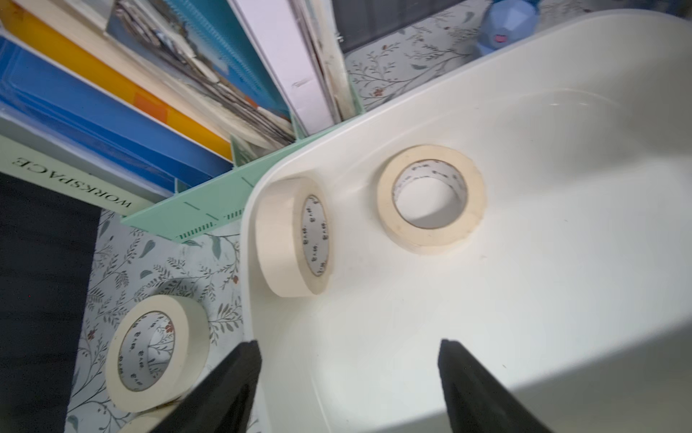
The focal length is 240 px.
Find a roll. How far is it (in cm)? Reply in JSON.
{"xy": [159, 343], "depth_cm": 32.7}
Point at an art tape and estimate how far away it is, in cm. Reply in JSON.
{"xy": [292, 221], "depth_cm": 21.1}
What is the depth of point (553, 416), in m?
0.208
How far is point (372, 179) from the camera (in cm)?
32.7
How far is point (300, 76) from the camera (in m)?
0.260
